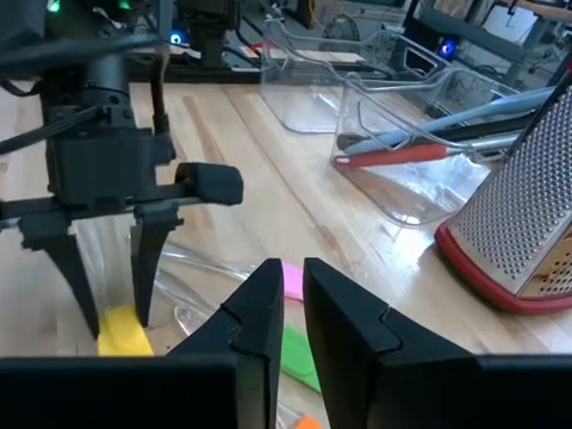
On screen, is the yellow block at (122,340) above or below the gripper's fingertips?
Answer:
Below.
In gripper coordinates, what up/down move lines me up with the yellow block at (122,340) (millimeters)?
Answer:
113 millimeters down.
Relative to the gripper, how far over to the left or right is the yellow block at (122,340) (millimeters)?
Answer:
105 millimeters left.
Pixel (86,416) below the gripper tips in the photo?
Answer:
Yes.
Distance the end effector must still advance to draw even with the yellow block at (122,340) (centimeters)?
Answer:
11.4 centimeters.
